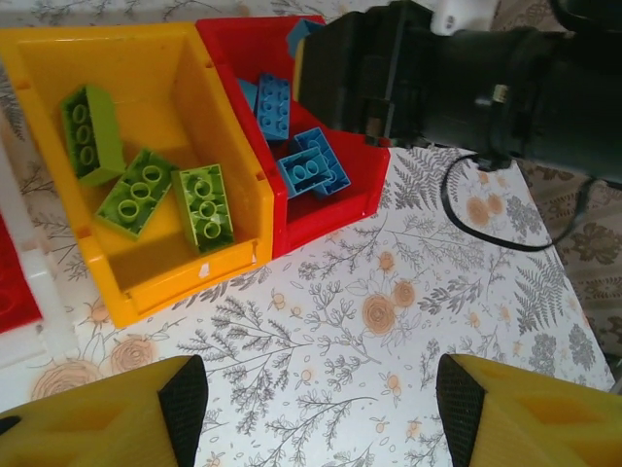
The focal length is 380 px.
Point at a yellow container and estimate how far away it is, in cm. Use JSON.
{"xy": [156, 70], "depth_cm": 28.4}
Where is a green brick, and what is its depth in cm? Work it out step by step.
Pixel: (89, 119)
Edges: (83, 88), (102, 183)
Apparent size = √((102 − 83)² + (183 − 88)²) = 97 px
Real size ≈ 6.8 cm
Distance = focal length × real size / apparent size = 380 × 6.8 / 97 = 26.6 cm
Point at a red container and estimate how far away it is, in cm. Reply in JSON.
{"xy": [247, 48], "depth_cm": 31.2}
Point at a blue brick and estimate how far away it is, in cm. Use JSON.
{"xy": [273, 97], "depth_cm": 35.0}
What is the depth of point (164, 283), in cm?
24.8
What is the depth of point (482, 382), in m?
0.072
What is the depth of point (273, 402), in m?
0.305
